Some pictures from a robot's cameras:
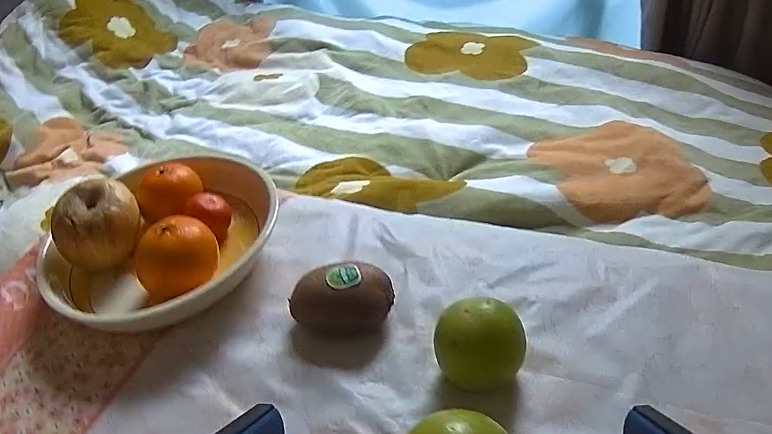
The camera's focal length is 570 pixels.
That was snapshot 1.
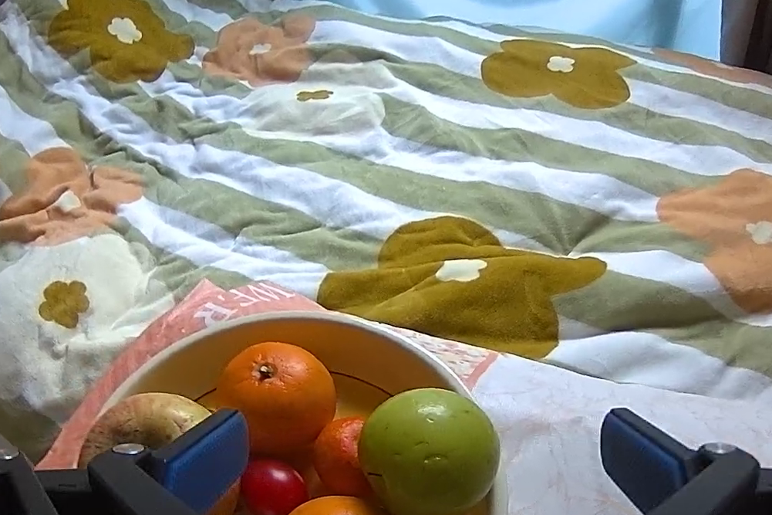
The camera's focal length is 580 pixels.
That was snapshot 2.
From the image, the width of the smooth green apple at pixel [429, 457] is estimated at 5 cm.
